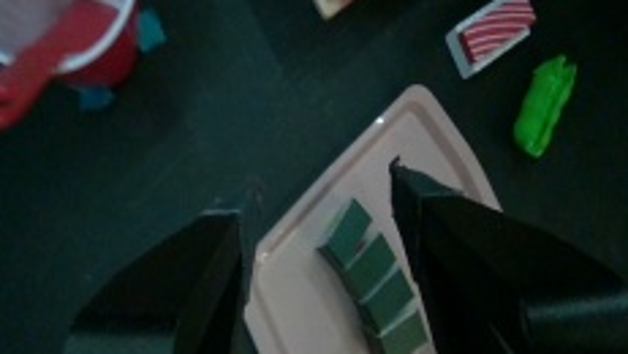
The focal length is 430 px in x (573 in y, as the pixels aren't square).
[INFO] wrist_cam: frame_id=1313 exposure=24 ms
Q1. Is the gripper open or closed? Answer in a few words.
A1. It is open.

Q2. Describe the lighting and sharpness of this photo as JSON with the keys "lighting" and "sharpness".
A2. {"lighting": "dim", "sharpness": "slightly blurry"}

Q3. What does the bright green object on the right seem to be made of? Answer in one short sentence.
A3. It seems to be made of shiny plastic or rubber.

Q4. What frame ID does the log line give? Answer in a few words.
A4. Frame ID 1313

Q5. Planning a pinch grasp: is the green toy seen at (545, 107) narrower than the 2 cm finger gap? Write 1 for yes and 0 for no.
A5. 0

